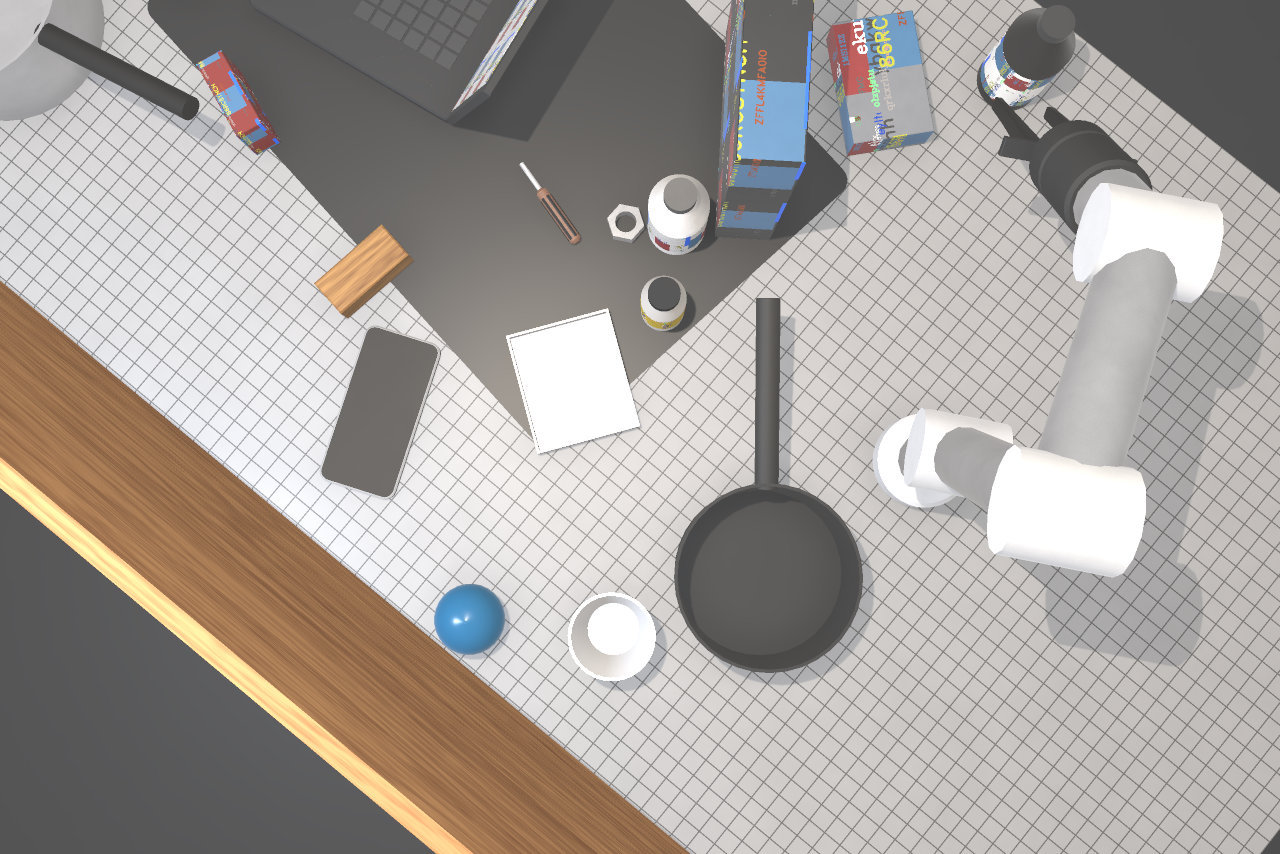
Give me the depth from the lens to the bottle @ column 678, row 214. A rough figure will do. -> 1.2 m
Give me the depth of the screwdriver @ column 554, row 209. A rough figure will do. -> 1.3 m
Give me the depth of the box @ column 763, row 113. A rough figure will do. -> 1.0 m
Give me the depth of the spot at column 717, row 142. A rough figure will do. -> 1.3 m
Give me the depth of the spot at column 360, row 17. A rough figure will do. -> 1.3 m
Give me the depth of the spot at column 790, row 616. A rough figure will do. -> 1.3 m
